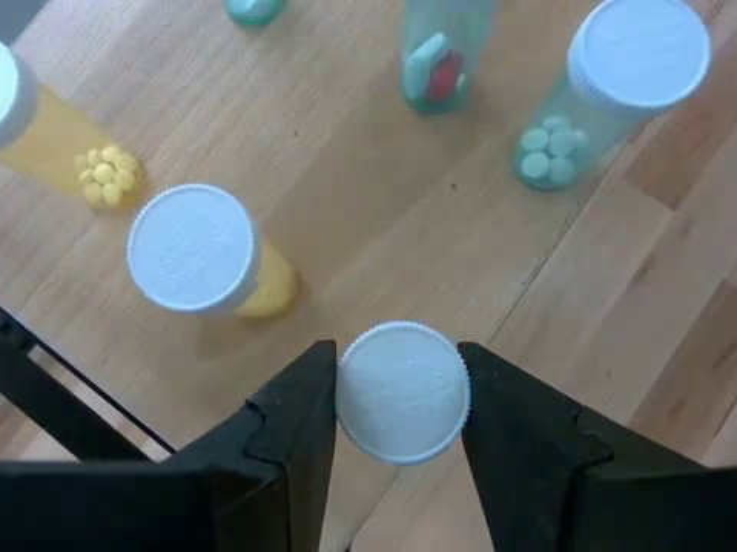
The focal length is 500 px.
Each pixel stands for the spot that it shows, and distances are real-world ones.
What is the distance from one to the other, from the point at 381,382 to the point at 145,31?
0.159 metres

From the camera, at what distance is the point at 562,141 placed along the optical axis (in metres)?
0.136

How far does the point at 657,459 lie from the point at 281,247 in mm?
125

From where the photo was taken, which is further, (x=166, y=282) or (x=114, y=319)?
(x=114, y=319)

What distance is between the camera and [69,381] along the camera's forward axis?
15.9 cm

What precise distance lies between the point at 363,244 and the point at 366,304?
2.0 cm

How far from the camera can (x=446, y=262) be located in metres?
0.161

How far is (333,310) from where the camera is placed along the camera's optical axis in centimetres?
16.0

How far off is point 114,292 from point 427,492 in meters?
0.216

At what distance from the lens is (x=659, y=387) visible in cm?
29.4

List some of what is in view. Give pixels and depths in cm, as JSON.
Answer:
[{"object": "white-capped yellow bottle", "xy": [399, 393], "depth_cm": 9.1}]

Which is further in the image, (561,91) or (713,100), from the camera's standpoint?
(713,100)

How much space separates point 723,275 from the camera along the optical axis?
11.84 inches

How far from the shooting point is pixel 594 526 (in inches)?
2.24

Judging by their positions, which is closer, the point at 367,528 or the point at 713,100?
the point at 367,528

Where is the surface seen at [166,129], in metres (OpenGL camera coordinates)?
(-0.070, 0.051, -0.170)

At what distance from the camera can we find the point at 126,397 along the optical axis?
0.158 metres

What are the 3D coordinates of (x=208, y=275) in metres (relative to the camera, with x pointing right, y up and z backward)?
(-0.032, 0.000, -0.100)
